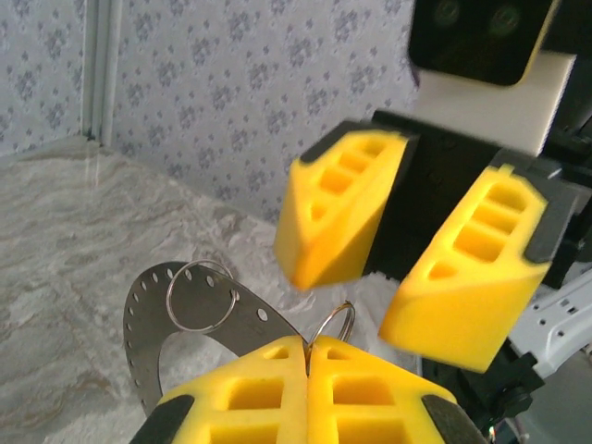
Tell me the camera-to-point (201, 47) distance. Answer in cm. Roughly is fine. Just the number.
66
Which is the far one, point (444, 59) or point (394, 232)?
point (394, 232)
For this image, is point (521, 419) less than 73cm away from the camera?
Yes
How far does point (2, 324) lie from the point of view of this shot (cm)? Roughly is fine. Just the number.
37
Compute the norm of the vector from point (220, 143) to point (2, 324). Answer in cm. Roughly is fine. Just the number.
47
